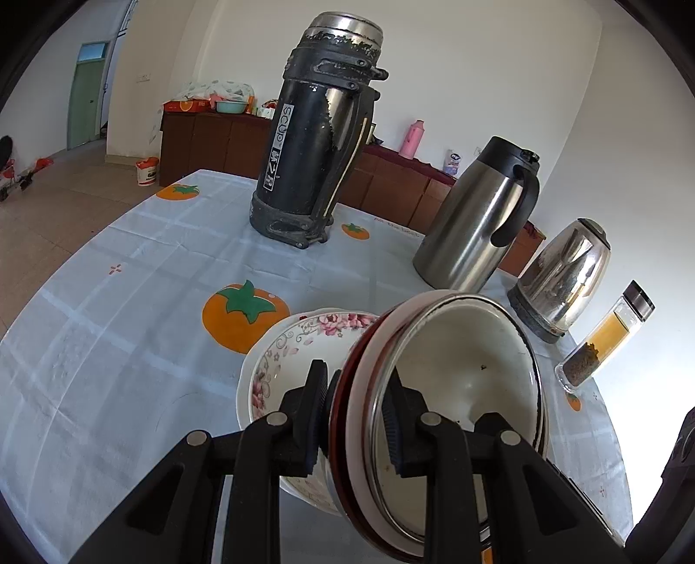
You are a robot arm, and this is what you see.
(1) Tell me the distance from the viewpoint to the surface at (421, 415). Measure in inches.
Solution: 3.0 in.
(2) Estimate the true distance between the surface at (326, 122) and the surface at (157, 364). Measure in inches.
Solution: Roughly 12.2 in in a straight line.
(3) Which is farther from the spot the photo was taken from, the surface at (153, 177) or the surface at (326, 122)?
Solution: The more distant is the surface at (153, 177).
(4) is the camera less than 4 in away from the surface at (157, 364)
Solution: no
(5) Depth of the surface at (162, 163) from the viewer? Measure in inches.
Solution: Around 71.5 in.
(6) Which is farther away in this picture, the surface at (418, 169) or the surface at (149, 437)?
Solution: The surface at (418, 169) lies farther out.
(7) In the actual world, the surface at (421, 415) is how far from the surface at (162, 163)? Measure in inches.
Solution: Roughly 111.4 in in a straight line.
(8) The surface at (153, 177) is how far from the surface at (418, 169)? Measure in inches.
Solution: I'd say 98.9 in.
